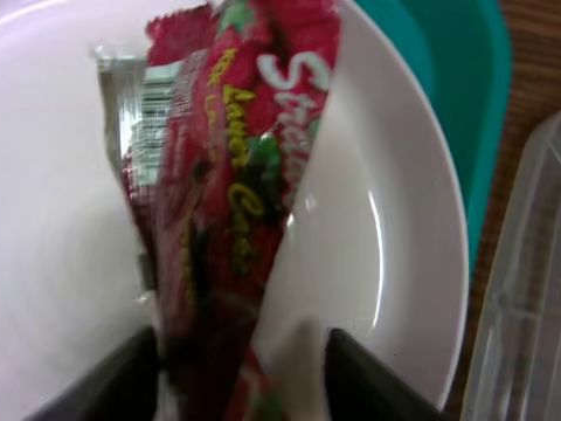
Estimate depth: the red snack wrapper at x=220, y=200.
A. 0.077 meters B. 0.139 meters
A.
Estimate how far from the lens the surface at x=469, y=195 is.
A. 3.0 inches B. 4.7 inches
B.
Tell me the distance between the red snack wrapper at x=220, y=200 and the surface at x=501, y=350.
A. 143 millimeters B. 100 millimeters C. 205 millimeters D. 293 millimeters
B.
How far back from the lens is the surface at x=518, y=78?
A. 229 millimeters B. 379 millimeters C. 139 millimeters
C.
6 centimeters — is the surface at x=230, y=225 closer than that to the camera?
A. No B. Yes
A.
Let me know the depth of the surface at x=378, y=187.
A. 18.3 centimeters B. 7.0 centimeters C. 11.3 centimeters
C.
